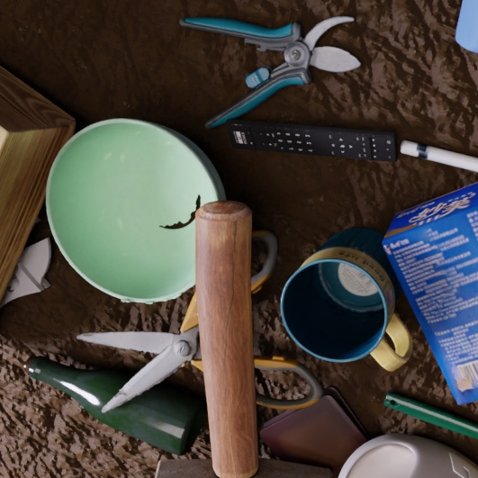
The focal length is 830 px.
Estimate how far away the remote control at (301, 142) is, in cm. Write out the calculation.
Edges: (229, 133), (397, 148)
Actual size across the line of sight ≈ 13.8 cm
Apparent size = √((397 − 229)² + (148 − 133)²) = 169 px
Distance = focal length × actual size / apparent size = 830 × 13.8 / 169 = 67.8 cm
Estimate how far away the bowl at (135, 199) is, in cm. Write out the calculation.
Edges: (135, 119), (135, 303)
Actual size across the line of sight ≈ 15.3 cm
Apparent size = 303 − 119 = 184 px
Distance = focal length × actual size / apparent size = 830 × 15.3 / 184 = 69.0 cm
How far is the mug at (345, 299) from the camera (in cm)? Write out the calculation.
Edges: (347, 228), (347, 362)
Actual size across the line of sight ≈ 10.8 cm
Apparent size = 362 − 228 = 134 px
Distance = focal length × actual size / apparent size = 830 × 10.8 / 134 = 66.9 cm
